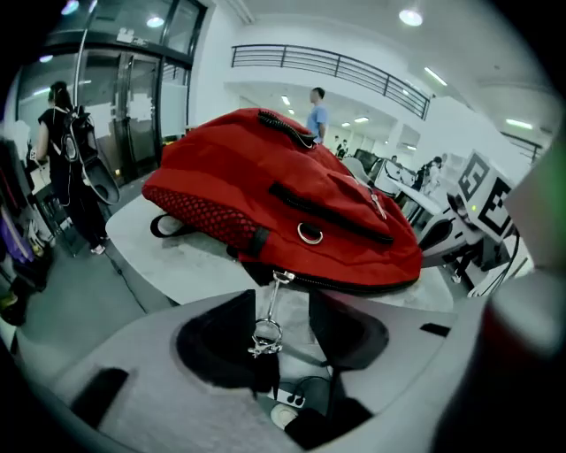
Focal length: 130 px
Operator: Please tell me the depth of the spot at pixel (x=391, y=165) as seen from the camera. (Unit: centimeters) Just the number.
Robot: 264
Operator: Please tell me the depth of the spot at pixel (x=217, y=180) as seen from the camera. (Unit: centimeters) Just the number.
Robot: 12
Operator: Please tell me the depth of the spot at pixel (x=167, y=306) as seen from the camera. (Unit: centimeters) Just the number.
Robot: 9
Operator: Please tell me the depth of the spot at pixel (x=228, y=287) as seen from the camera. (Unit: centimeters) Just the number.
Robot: 11
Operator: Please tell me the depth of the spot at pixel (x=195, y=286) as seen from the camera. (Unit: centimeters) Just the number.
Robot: 10
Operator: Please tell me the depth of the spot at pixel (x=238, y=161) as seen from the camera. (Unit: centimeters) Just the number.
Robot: 11
